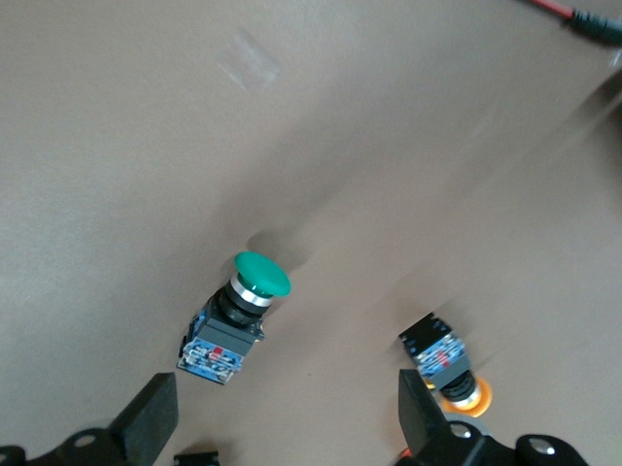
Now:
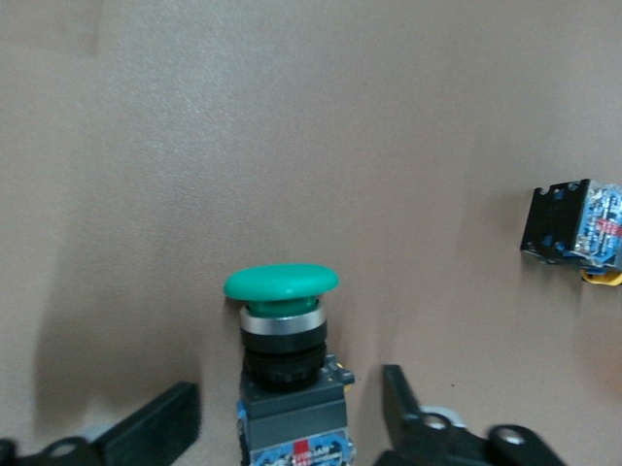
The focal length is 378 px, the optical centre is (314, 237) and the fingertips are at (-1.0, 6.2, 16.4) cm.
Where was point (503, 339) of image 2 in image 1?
[354, 372]
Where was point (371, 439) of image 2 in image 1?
[251, 369]
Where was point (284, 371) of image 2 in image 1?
[234, 314]
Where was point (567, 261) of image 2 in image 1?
[412, 359]
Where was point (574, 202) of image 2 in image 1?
[437, 335]
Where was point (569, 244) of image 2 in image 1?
[416, 352]
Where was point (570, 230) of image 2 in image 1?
[423, 346]
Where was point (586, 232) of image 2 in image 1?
[428, 353]
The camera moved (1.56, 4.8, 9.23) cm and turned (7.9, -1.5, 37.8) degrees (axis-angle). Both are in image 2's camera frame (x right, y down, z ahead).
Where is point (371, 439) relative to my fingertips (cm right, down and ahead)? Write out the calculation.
Match in image 1: (251, 369)
Lens distortion: small
With the camera's turn undone = (251, 369) rotated by (-7.9, 1.5, -37.8) degrees = (374, 436)
Parallax in x = 374 - 371 = 3 px, too small to triangulate
Depth by eye: about 15.8 cm
Right of the camera = (x - centre x) * depth / focal length = (371 - 314) * 15.8 / 378 = 2.4 cm
Down from the camera = (y - centre y) * depth / focal length = (439 - 237) * 15.8 / 378 = 8.4 cm
From the fingertips = (right, down, depth) - fingertips = (2.4, 8.4, 15.8) - (-1.0, 6.2, 16.4) = (3.4, 2.2, -0.6) cm
Would the fingertips close on that exact spot? no
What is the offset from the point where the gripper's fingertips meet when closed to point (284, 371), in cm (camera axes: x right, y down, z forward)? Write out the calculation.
Match in image 1: (234, 314)
Lens distortion: small
With the camera's turn undone = (234, 314) rotated by (-7.9, 1.5, -37.8) degrees = (324, 398)
Parallax in x = 324 - 284 = 40 px
Pixels from centre = 324 - 314 = 10 px
Depth = (focal length * move right - pixels from centre * move ahead) / parallax = (378 * 1.56 - 10 * 9.23) / 40 = (589.68 - 92.3) / 40 = 497.38 / 40 = 12.4 cm
Right of the camera = (x - centre x) * depth / focal length = (284 - 314) * 12.4 / 378 = -1.0 cm
Down from the camera = (y - centre y) * depth / focal length = (371 - 237) * 12.4 / 378 = 4.4 cm
From the fingertips = (right, down, depth) - fingertips = (-1.0, 4.4, 12.4) - (-1.0, 6.2, 16.4) = (0.0, -1.8, -4.0) cm
Would the fingertips close on that exact spot? no
